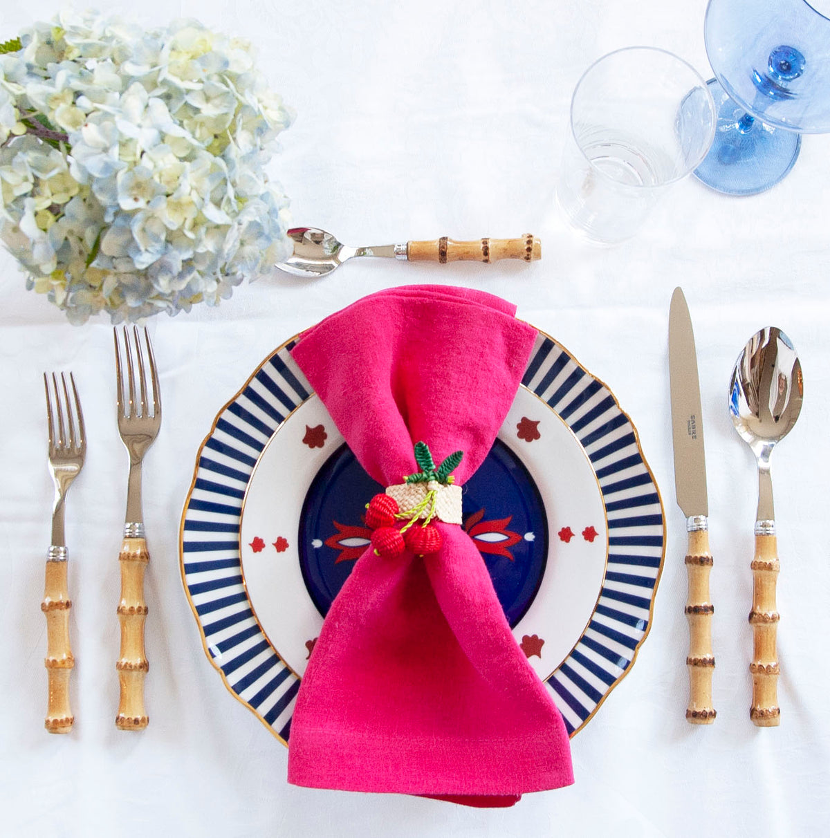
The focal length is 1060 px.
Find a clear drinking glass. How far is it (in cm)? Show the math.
Position in the image: (632, 139)
Edge pixels: (585, 233), (672, 55)
Size in the image = sqrt((672 - 585)**2 + (233 - 55)**2) = 198 px
Physical size ~ 10.9 cm
Depth = focal length * physical size / size in the image = 1060 * 10.9 / 198 = 58.4 cm
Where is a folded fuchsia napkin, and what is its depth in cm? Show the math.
Position in the image: (406, 608)
Edge pixels: (414, 285), (431, 793)
Size in the image = sqrt((431 - 414)**2 + (793 - 285)**2) = 508 px
Physical size ~ 25.2 cm
Depth = focal length * physical size / size in the image = 1060 * 25.2 / 508 = 52.6 cm
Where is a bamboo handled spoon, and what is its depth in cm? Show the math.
Position in the image: (763, 430)
Edge pixels: (763, 724), (770, 326)
Size in the image = sqrt((770 - 763)**2 + (724 - 326)**2) = 398 px
Physical size ~ 21.7 cm
Depth = focal length * physical size / size in the image = 1060 * 21.7 / 398 = 57.8 cm
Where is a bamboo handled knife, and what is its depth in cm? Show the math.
Position in the image: (692, 506)
Edge pixels: (679, 288), (706, 724)
Size in the image = sqrt((706 - 679)**2 + (724 - 288)**2) = 437 px
Physical size ~ 23.4 cm
Depth = focal length * physical size / size in the image = 1060 * 23.4 / 437 = 56.8 cm
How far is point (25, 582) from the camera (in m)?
0.584
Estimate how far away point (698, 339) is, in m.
0.591
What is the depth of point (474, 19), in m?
0.612
